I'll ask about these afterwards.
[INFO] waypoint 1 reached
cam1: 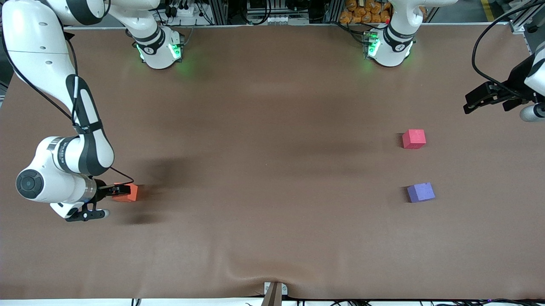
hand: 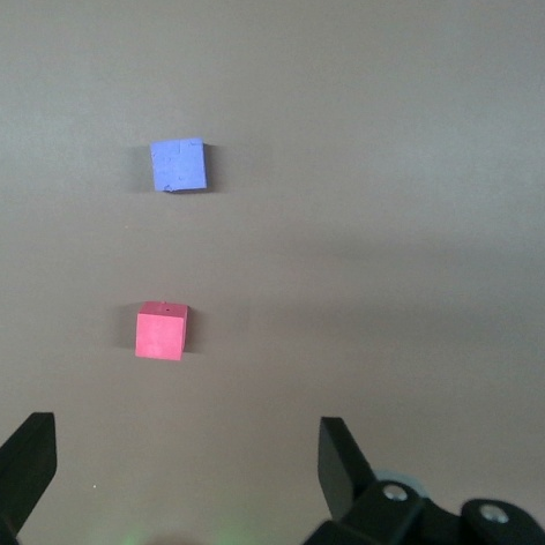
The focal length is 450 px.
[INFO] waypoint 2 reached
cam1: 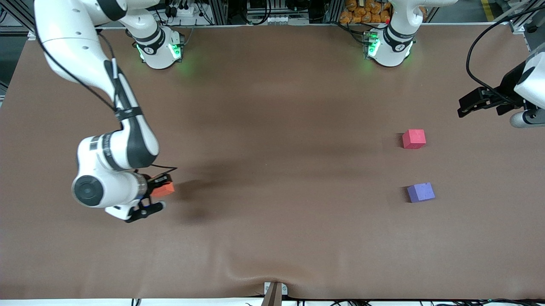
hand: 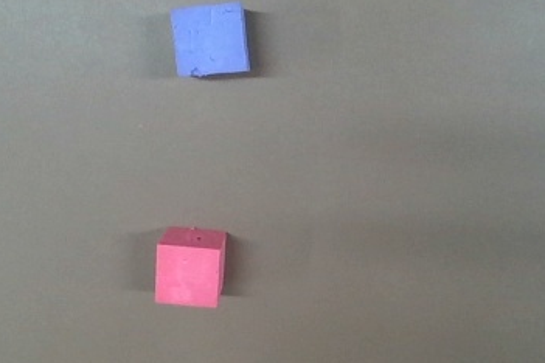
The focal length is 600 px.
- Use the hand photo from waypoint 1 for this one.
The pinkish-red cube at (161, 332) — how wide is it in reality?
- 66mm
